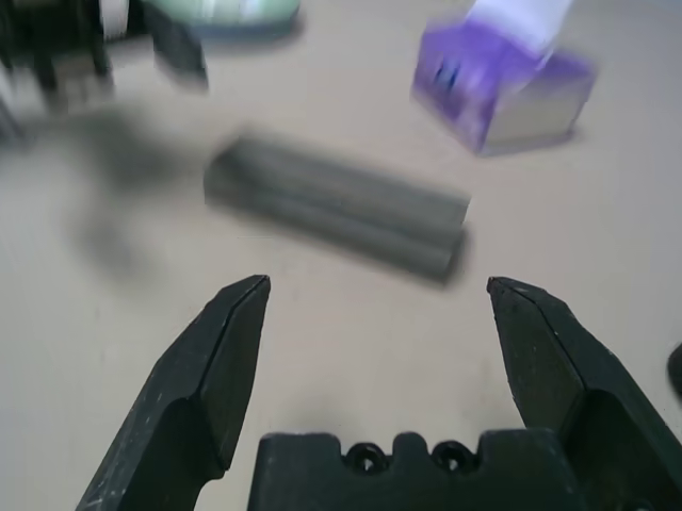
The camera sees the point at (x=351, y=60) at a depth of 46.7 cm.
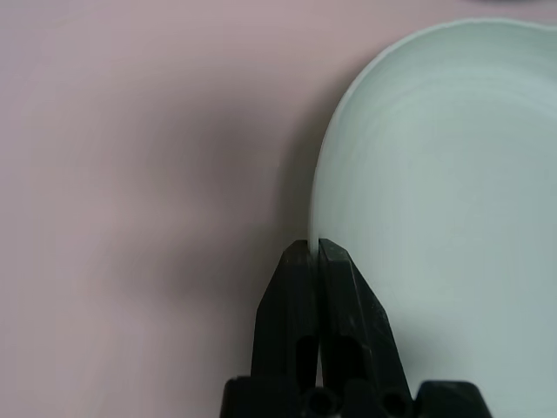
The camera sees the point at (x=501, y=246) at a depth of 14.7 cm.
